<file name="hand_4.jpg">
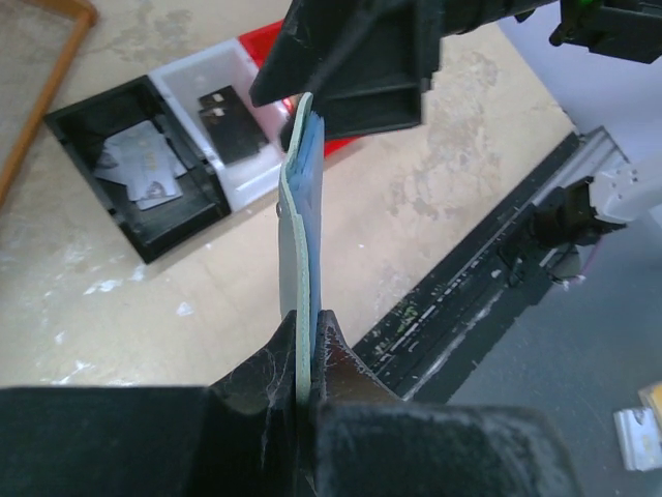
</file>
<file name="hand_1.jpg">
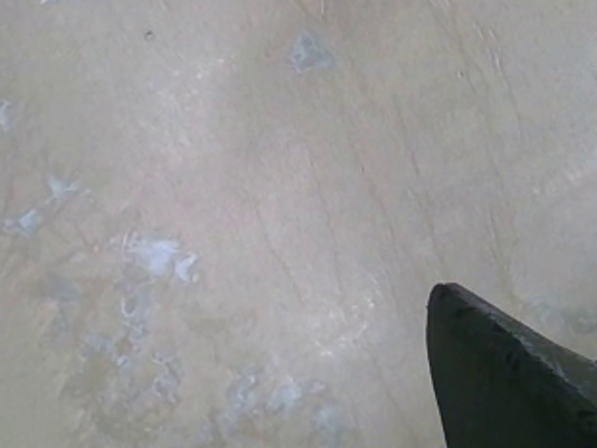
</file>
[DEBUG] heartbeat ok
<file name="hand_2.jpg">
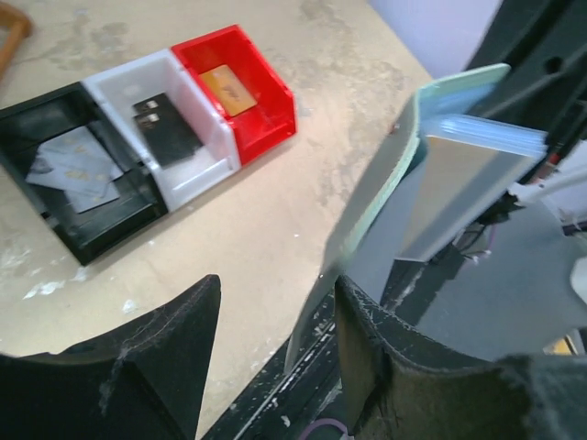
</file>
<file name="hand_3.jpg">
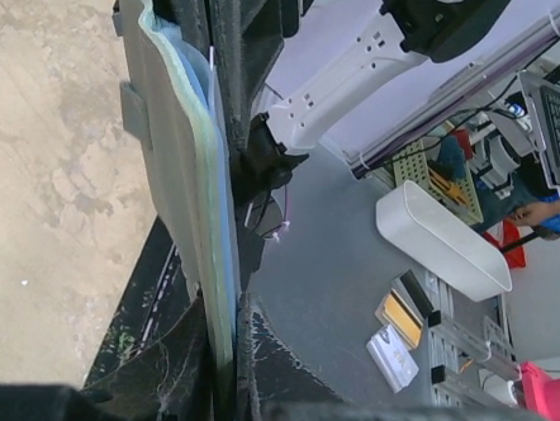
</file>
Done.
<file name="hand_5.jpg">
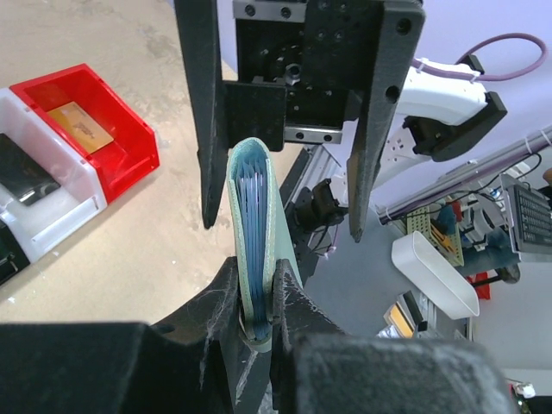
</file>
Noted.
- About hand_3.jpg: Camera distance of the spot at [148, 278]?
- about 58 centimeters
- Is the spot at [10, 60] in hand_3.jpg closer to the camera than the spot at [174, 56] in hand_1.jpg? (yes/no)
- no
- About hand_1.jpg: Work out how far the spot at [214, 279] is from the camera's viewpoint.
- about 33 centimeters
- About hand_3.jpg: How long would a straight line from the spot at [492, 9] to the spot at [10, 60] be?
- about 54 centimeters
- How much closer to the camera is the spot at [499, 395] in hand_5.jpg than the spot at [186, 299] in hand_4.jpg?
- 47 centimeters
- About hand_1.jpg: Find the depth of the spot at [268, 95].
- about 31 centimeters
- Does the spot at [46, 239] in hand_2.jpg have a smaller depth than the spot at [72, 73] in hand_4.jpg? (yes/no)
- yes
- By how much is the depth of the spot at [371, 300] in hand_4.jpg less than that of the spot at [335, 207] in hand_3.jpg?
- 33 centimeters
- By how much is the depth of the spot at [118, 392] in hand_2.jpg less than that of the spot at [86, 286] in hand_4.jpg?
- 40 centimeters
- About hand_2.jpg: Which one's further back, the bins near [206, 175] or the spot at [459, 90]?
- the bins near [206, 175]
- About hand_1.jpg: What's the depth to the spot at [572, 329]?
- about 33 centimeters
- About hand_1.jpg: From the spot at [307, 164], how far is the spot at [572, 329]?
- about 13 centimeters
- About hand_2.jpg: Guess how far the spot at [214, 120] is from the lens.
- about 48 centimeters
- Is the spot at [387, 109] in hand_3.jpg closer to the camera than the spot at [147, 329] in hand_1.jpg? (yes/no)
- no
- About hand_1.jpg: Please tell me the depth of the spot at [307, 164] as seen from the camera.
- about 31 centimeters
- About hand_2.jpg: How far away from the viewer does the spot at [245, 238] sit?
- about 53 centimeters
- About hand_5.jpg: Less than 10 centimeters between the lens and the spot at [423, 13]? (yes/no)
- no
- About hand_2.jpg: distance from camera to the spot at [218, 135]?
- about 49 centimeters
